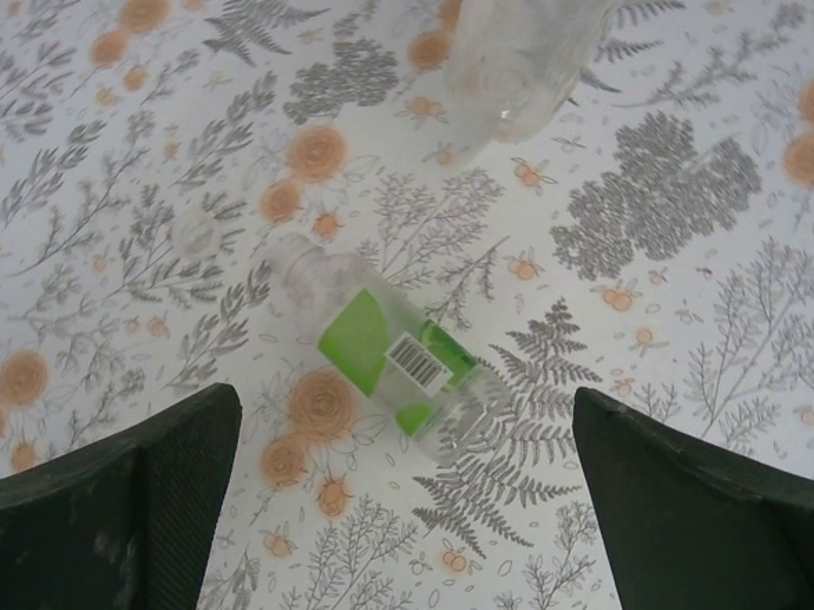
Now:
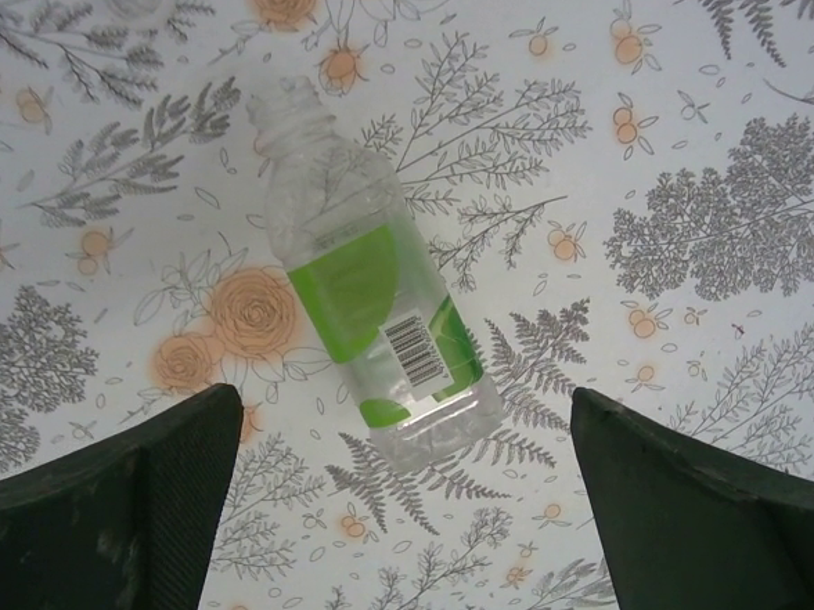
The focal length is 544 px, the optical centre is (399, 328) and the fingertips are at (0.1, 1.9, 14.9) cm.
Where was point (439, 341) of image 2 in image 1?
[431, 348]
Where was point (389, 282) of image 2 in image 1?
[380, 322]
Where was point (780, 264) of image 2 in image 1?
[707, 210]
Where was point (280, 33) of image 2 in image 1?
[284, 224]
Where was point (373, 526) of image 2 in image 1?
[471, 555]
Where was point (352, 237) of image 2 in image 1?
[346, 304]
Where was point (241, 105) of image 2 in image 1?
[273, 273]
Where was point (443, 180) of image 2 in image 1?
[417, 263]
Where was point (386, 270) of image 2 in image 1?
[376, 315]
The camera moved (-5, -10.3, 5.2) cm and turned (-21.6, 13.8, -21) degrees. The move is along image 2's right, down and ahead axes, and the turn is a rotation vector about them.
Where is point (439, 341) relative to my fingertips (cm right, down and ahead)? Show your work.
In image 1: (431, 348)
Lens distortion: small
Without the rotation = (431, 348) rotated by (21.6, -13.8, 21) degrees = (328, 124)
Shift in y = 124 − 341 = -217 px
Pixels from centre = 124 − 328 = -204 px
Depth = (focal length × move down − pixels from centre × move ahead) / shift = (544 × (-10.3) − (-204) × 5.2) / (-217) = (-5603.2 − (-1060.8)) / (-217) = -4542.4 / (-217) = 20.9 cm
Right of the camera = (x − centre x) × depth / focal length = (439 − 399) × 20.9 / 544 = 1.5 cm
Down from the camera = (y − centre y) × depth / focal length = (341 − 328) × 20.9 / 544 = 0.5 cm
From the fingertips = (right, down, depth) − fingertips = (1.5, 0.5, 20.9) − (0.1, 1.9, 14.9) = (1.4, -1.4, 6.0) cm
Between the fingers? no
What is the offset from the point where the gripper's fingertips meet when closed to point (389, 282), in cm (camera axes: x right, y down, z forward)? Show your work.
In image 1: (380, 322)
Lens distortion: small
Without the rotation = (380, 322) rotated by (21.6, -13.8, 21) degrees = (284, 71)
Shift in y = 71 − 282 = -211 px
Pixels from centre = 71 − 328 = -257 px
Depth = (focal length × move down − pixels from centre × move ahead) / shift = (544 × (-10.3) − (-257) × 5.2) / (-211) = (-5603.2 − (-1336.4)) / (-211) = -4266.8 / (-211) = 20.2 cm
Right of the camera = (x − centre x) × depth / focal length = (389 − 399) × 20.2 / 544 = -0.4 cm
Down from the camera = (y − centre y) × depth / focal length = (282 − 328) × 20.2 / 544 = -1.7 cm
From the fingertips = (right, down, depth) − fingertips = (-0.4, -1.7, 20.2) − (0.1, 1.9, 14.9) = (-0.5, -3.6, 5.3) cm
Between the fingers? no
